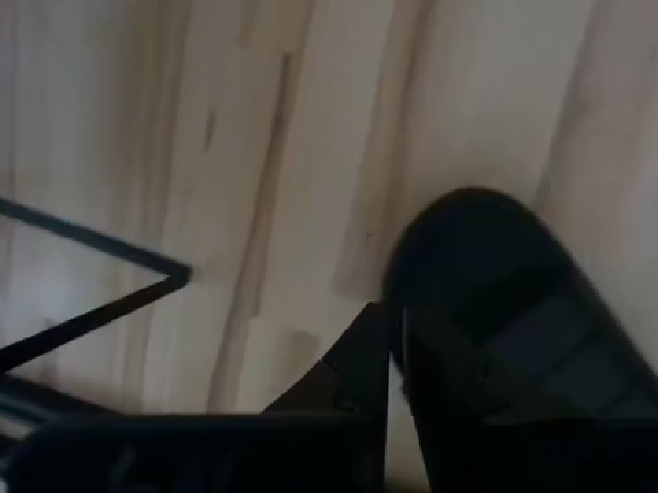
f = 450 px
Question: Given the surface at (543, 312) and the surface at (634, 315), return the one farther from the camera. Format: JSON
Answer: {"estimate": "surface at (634, 315)"}

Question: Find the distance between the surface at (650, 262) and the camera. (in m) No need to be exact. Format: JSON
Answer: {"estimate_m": 0.21}

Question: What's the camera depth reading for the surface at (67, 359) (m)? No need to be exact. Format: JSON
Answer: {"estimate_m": 0.32}

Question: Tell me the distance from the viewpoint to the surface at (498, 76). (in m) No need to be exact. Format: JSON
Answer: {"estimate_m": 0.22}

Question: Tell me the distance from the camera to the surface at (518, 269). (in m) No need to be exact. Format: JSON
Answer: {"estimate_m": 0.20}

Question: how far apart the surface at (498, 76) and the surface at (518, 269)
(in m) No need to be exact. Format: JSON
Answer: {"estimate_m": 0.10}

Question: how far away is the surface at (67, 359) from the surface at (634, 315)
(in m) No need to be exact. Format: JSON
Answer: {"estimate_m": 0.36}

